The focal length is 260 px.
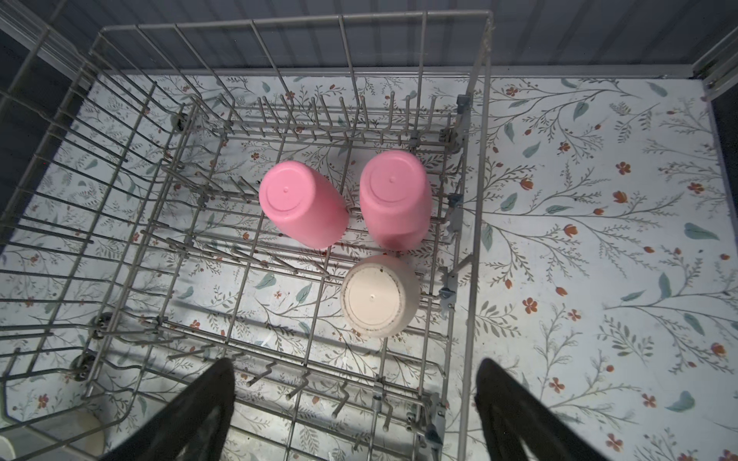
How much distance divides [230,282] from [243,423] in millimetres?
173

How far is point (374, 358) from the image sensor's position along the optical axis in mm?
323

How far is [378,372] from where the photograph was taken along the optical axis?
318 millimetres

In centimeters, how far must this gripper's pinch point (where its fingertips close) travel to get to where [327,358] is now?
26.6

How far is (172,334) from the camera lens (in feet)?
1.25

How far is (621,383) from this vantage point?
273 millimetres

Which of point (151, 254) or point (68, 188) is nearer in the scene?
point (151, 254)

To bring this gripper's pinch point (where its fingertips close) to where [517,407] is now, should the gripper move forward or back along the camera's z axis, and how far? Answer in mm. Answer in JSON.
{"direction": "back", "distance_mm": 20}

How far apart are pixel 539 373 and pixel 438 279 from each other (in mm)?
141

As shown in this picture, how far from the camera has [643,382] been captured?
0.27 metres

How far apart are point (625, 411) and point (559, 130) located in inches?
12.62

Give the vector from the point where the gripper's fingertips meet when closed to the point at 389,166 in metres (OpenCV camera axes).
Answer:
(0.031, -0.098, 0.136)

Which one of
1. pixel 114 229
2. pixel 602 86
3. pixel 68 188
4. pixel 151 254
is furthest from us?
pixel 68 188

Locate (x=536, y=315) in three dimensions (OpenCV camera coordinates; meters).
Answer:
(0.213, 0.101, 0.305)

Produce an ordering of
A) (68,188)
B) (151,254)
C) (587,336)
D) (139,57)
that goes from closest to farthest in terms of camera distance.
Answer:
1. (587,336)
2. (151,254)
3. (68,188)
4. (139,57)

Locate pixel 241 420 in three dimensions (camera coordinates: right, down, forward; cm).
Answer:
(-14.4, 23.5, 32.9)

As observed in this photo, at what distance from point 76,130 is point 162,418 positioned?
2.593 feet

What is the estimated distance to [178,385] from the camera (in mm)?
357

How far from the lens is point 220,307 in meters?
0.38

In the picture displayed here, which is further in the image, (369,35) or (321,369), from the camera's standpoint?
(369,35)

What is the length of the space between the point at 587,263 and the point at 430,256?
0.601ft

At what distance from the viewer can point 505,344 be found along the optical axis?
0.30 m

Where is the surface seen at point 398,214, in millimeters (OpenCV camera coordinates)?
(37, -8, 221)

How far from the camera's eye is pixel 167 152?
49.5cm

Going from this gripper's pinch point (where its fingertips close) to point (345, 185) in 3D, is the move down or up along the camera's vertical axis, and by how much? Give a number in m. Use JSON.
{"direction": "up", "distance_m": 0.107}

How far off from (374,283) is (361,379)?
7.06 inches

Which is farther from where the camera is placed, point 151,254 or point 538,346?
point 151,254
